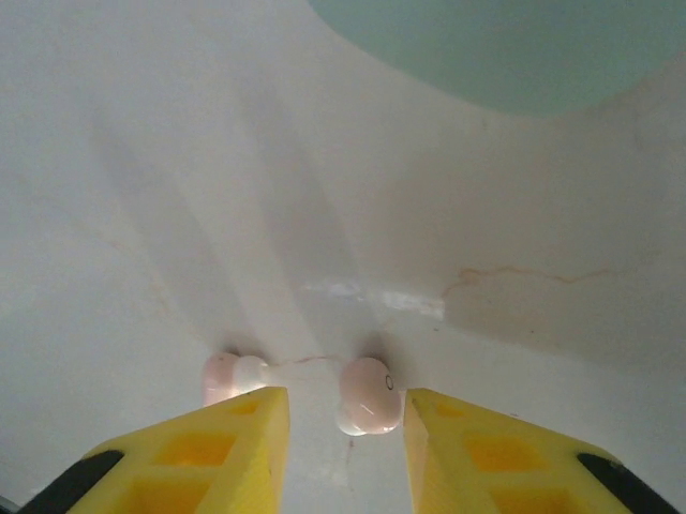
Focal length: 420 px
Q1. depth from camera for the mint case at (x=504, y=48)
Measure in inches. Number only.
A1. 3.0

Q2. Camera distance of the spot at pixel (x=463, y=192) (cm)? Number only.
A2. 9.1

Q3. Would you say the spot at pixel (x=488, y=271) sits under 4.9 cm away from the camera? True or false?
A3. false

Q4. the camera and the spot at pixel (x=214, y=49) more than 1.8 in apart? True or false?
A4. true

